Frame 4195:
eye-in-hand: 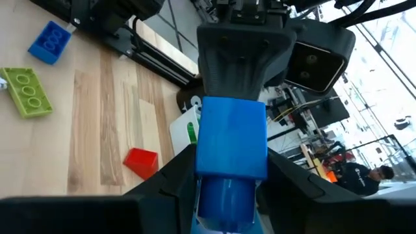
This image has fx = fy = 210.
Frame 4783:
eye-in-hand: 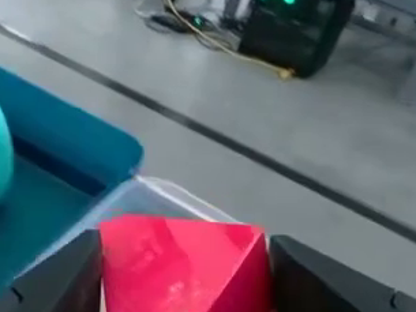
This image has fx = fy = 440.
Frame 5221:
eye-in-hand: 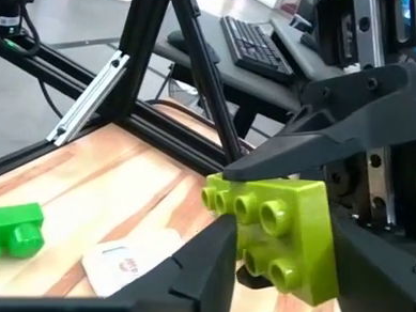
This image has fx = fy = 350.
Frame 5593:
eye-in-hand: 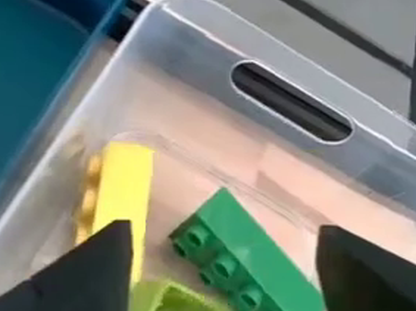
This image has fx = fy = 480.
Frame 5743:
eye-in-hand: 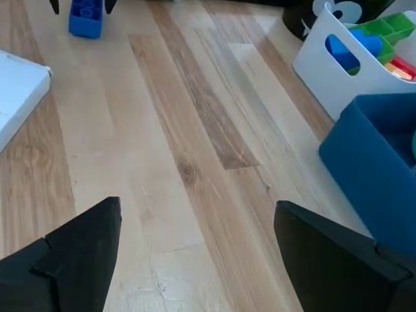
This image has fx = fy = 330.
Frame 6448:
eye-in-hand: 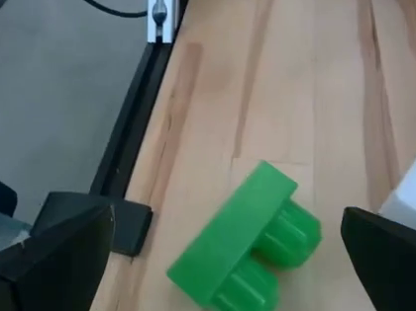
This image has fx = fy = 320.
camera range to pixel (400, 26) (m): 0.23
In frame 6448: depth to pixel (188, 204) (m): 0.16
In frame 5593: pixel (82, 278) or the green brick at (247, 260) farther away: green brick at (247, 260)
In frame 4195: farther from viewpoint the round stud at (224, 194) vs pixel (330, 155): pixel (330, 155)
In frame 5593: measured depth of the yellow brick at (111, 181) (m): 0.18
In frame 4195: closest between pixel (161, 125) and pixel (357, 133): pixel (161, 125)
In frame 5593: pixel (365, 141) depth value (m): 0.21
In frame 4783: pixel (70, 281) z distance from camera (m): 0.07
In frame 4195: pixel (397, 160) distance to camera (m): 3.27
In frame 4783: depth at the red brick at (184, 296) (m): 0.09
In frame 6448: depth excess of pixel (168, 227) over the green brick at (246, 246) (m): 0.04
